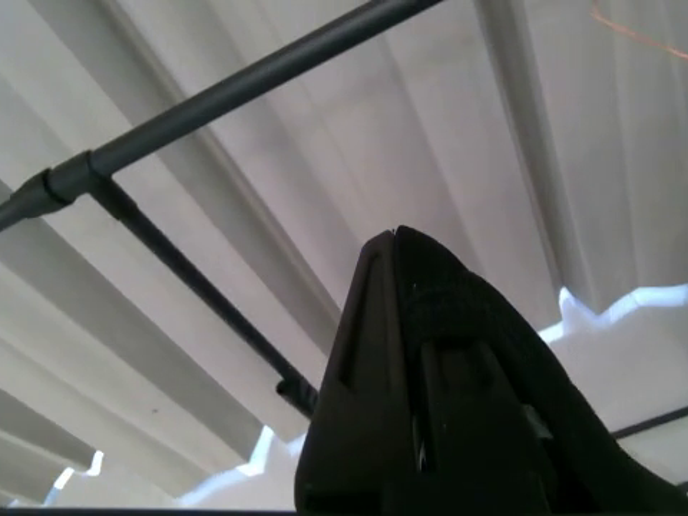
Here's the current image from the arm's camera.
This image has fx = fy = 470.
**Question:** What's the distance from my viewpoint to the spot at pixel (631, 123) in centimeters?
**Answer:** I'd say 92 cm.

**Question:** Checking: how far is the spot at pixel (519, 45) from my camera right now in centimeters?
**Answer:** I'd say 83 cm.

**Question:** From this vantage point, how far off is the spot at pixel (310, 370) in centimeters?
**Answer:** It's 129 cm away.

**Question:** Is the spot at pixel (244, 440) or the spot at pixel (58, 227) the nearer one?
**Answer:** The spot at pixel (58, 227) is closest.

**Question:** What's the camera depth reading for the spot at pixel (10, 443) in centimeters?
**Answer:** Roughly 160 cm from the viewpoint.

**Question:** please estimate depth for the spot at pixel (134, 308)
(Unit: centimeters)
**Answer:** The depth is 115 cm.

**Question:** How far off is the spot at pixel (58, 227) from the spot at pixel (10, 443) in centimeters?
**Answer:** Best guess: 110 cm.

